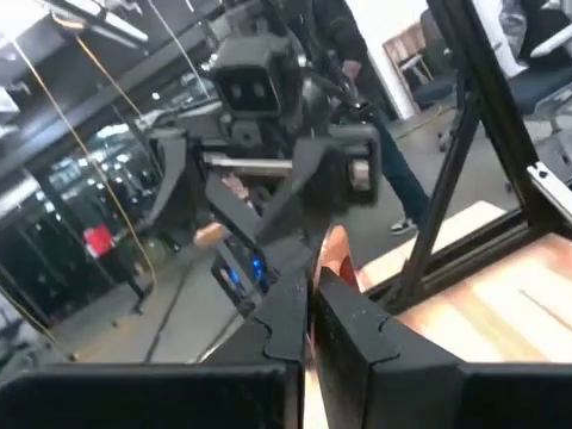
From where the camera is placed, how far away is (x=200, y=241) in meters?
1.906

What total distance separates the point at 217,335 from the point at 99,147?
2.594 m

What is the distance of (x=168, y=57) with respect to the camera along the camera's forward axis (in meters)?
4.181

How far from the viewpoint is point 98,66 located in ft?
13.296

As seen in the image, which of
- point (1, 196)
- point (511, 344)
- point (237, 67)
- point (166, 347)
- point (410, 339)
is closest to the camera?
point (410, 339)

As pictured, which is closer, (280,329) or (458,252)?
(280,329)

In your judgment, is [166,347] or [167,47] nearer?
[166,347]

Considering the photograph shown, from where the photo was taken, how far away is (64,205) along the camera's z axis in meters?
4.158

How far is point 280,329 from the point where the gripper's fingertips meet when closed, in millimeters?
42

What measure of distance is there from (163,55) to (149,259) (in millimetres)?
2282

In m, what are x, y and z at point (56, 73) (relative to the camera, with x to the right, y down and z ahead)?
(-2.415, -1.486, 3.978)

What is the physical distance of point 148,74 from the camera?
4.161 meters

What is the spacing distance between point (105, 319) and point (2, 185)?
5.967 ft

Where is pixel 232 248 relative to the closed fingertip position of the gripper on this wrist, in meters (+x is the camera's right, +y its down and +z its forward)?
(-0.282, 0.156, 1.886)

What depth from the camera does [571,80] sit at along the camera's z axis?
6.474 feet

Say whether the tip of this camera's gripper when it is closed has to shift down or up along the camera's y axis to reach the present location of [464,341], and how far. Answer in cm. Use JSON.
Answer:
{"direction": "down", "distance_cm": 13.7}

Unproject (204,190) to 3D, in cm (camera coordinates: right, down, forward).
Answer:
(-6.5, -1.9, 30.8)

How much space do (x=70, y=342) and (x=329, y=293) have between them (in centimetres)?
501.7

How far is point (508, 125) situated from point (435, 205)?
5.45 inches

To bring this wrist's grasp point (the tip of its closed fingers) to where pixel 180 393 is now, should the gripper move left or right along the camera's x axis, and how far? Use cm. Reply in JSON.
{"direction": "left", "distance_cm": 1.7}

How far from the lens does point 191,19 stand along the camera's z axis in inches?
164.78

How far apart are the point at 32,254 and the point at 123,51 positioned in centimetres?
242.9

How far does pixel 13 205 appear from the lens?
4.043 metres

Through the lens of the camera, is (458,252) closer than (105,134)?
Yes

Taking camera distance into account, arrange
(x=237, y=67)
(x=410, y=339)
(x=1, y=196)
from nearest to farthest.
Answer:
(x=410, y=339) < (x=237, y=67) < (x=1, y=196)

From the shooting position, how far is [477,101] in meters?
0.511

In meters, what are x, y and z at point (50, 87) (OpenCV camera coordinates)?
(-2.481, -1.337, 3.980)
